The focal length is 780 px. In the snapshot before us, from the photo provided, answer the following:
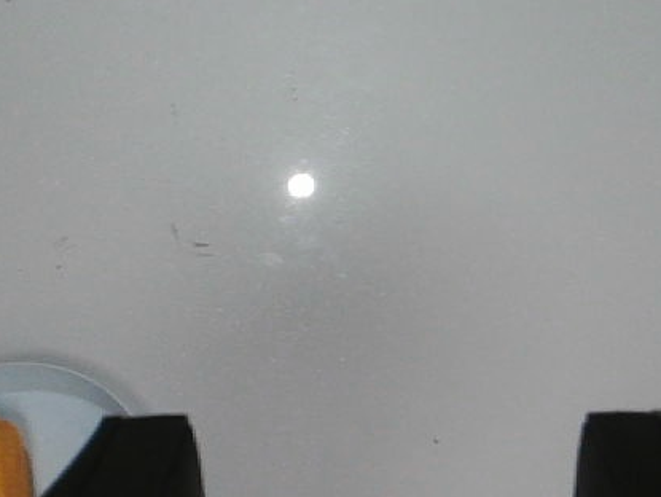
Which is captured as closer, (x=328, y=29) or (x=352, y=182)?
(x=352, y=182)

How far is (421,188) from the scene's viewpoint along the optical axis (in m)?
0.53

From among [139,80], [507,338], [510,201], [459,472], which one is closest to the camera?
[459,472]

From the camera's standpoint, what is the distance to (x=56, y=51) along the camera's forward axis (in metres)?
0.59

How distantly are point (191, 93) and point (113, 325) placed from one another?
0.579ft

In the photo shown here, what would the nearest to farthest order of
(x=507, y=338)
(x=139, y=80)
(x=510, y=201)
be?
1. (x=507, y=338)
2. (x=510, y=201)
3. (x=139, y=80)

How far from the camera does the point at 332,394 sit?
0.48m

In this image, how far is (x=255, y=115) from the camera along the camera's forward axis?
560 millimetres

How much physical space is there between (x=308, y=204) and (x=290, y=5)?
0.17 m

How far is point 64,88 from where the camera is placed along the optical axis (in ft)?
1.88

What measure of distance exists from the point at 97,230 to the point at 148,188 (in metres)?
0.04

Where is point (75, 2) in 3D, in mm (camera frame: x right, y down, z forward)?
(-189, -183, 602)

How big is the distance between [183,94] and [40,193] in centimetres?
11.9

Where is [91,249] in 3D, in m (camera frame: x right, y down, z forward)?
(-0.156, 0.001, 0.525)

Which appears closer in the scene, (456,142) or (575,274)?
(575,274)

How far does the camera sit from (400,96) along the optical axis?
1.846 ft

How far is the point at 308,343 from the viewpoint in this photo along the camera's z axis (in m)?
0.49

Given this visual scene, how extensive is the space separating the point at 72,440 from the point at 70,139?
208 mm

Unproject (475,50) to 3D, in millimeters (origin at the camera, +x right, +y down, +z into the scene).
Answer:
(107, -146, 575)

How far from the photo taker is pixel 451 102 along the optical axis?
55.9cm

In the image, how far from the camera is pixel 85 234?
0.53 meters

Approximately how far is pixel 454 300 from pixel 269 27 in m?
0.25

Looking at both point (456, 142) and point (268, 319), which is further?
point (456, 142)
